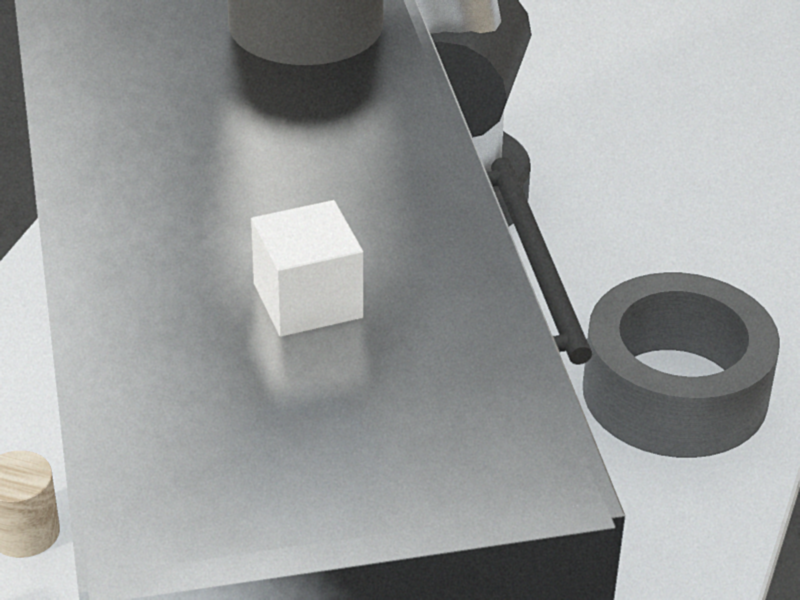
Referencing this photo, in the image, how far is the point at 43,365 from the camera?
1164 millimetres

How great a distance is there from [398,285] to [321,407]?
7.9cm

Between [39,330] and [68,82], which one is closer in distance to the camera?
[68,82]

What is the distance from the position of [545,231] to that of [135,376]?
570 millimetres

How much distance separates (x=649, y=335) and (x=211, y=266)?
1.456 ft

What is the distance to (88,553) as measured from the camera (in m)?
0.673

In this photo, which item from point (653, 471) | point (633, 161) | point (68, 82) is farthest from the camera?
point (633, 161)

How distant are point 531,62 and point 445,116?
0.559 metres

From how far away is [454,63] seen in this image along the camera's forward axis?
1181mm

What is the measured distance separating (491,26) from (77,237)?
45.2 cm

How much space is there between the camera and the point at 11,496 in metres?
1.019

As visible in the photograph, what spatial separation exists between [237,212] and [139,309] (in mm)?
74

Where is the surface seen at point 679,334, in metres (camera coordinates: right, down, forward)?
(0.172, 0.021, 1.175)

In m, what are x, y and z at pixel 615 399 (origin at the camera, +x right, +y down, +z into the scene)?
(0.125, 0.058, 1.108)

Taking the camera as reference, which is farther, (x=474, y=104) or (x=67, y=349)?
(x=474, y=104)

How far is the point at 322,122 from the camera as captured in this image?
0.876m

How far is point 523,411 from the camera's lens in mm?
732

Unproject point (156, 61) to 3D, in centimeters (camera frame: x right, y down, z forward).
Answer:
(-11.6, -11.4, 91.2)

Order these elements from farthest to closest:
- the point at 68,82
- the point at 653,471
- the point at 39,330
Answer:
the point at 39,330, the point at 653,471, the point at 68,82

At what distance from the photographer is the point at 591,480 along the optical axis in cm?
70.5

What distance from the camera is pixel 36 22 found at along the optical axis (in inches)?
36.87

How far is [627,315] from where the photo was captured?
1.145 m

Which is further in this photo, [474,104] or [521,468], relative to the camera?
[474,104]
